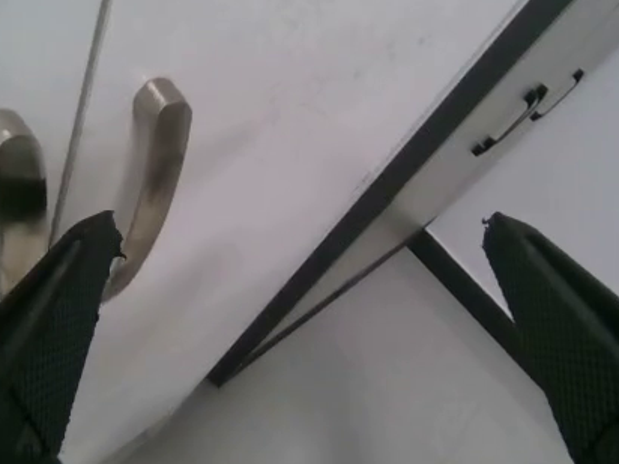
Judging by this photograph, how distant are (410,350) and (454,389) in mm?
140

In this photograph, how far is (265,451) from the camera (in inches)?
33.31

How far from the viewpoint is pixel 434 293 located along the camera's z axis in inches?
54.10

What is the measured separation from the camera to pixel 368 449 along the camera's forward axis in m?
0.968

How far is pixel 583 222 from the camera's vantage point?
1167 millimetres

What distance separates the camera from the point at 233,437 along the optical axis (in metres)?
0.835

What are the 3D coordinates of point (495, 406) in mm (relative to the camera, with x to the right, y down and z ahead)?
(458, 434, 1239)

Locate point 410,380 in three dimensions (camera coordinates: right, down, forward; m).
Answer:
(0.230, 0.343, 1.136)

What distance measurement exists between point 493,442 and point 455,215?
56.2cm

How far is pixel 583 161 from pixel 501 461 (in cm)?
70.1

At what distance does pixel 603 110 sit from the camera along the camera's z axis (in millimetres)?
1073

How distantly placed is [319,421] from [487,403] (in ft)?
1.681

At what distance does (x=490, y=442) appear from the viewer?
1157 mm

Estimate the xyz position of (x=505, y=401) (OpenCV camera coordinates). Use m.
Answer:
(0.496, 0.434, 1.272)

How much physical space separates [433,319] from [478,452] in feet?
1.105

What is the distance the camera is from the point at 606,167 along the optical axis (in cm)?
110.7

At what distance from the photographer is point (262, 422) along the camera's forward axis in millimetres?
881
